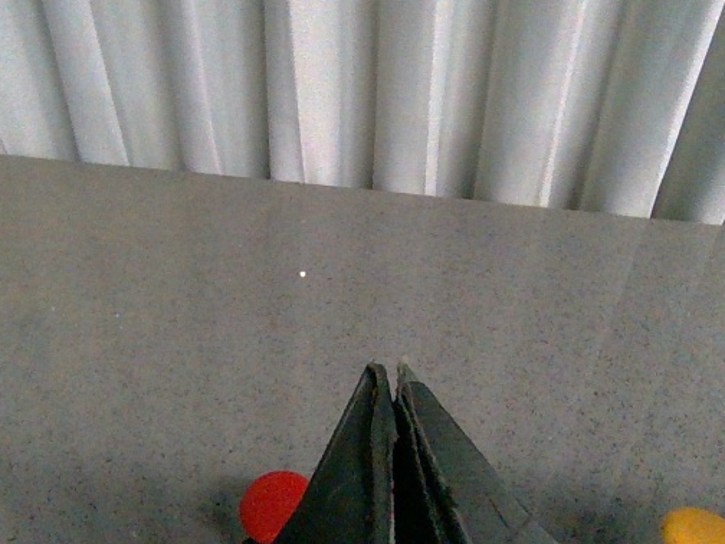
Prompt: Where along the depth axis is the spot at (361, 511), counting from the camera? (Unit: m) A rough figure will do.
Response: 0.07 meters.

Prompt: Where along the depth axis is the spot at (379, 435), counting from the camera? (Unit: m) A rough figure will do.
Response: 0.08 meters.

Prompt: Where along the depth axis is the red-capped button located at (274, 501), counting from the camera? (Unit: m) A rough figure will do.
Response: 0.27 meters.

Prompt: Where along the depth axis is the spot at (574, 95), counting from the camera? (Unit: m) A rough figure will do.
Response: 0.64 meters.

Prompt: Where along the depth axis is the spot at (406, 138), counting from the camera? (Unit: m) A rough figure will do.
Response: 0.68 meters.

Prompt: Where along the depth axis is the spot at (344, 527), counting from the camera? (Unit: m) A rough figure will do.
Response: 0.06 meters.

